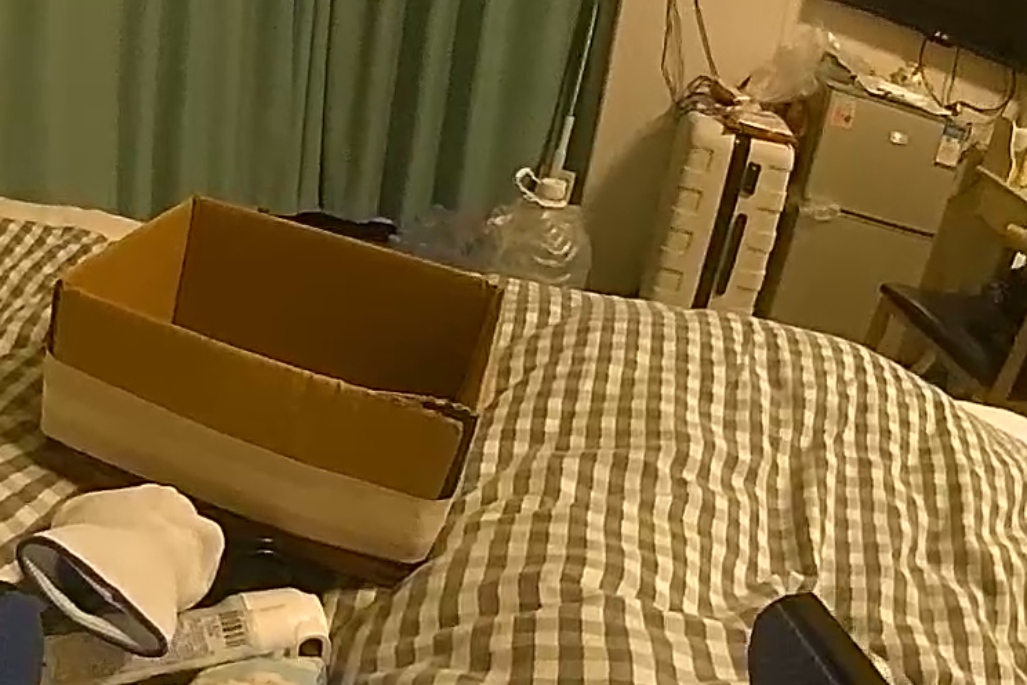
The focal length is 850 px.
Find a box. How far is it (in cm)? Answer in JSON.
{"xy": [297, 419], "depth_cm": 38.8}
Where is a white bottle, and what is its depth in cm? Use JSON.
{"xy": [534, 232], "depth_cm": 181.1}
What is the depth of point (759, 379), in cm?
56.8
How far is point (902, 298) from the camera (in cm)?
156.0
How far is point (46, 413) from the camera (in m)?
0.42
